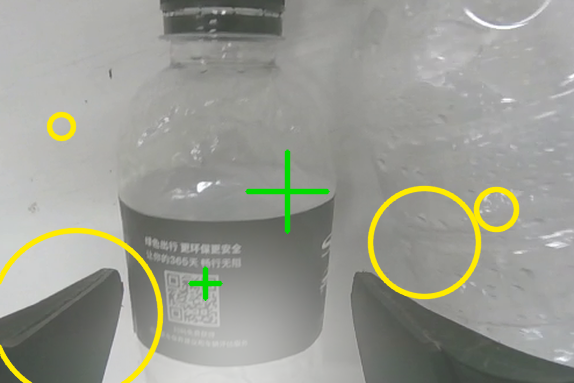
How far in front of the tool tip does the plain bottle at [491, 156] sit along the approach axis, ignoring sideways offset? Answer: 1.1in.
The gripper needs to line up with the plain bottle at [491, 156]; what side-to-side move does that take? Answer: 3.2in right.
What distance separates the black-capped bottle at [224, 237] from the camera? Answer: 4.3in.
